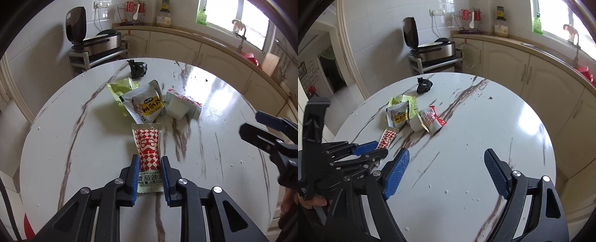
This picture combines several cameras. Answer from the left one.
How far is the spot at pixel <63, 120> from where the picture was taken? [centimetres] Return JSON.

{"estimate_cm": 16.5}

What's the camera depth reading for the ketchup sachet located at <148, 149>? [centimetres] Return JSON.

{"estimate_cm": 13.3}

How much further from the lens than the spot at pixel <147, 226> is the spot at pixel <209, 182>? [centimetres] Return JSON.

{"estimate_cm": 3.1}

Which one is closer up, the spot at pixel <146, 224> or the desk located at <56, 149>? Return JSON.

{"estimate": "spot at pixel <146, 224>"}

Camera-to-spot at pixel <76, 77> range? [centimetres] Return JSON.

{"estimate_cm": 25.6}

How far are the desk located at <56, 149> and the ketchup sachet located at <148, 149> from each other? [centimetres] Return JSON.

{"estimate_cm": 13.8}

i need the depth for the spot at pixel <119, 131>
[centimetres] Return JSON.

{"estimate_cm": 15.9}

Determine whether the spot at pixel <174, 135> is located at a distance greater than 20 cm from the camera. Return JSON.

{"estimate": false}

